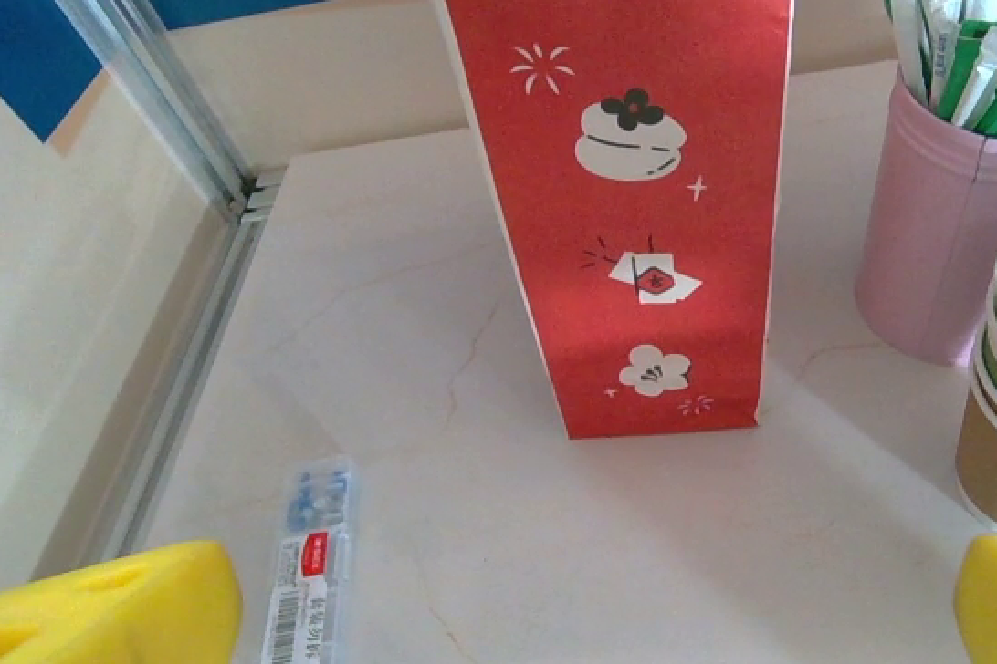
**Question:** If you stood beside the camera facing the same way as the lens, which side is the cup on, left or right?
**Answer:** Right

**Question:** Which way should the gripper drift, left or right, to steer clear of the cup?
**Answer:** Left

